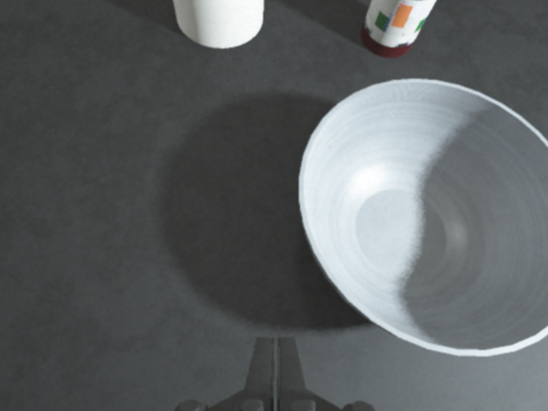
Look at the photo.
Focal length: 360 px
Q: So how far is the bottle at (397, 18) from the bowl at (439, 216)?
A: 0.189 meters
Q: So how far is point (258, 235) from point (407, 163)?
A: 0.145 meters
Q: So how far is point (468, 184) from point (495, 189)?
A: 0.021 meters
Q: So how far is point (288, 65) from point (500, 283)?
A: 0.271 meters
